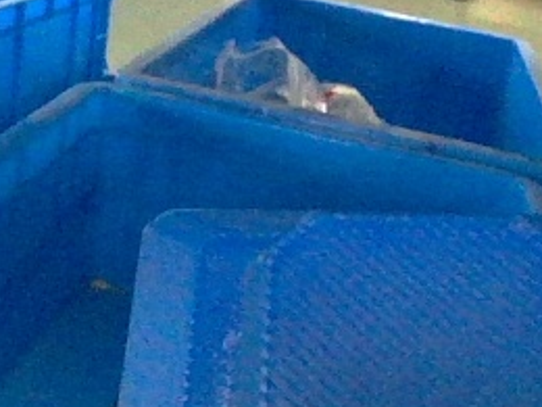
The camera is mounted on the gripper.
What distance is pixel [282, 391] from the camera at (m)? Answer in a sentence.
I'd estimate 0.063 m.
How much larger is the depth of pixel [442, 57] than that of pixel [407, 230] (m)? Tell me briefly.
Just about 0.927 m.
I'm trying to figure out how much farther back pixel [415, 184] is than pixel [272, 251]. Any idea (m)? Tell me briefly.
Around 0.517 m, I think.
What's the range from the camera to pixel [63, 163] (m)? Tell me briefly.
Maybe 0.554 m.
Straight-line distance, pixel [282, 391] to pixel [407, 230] (m)? Tell me briefly.
0.019 m
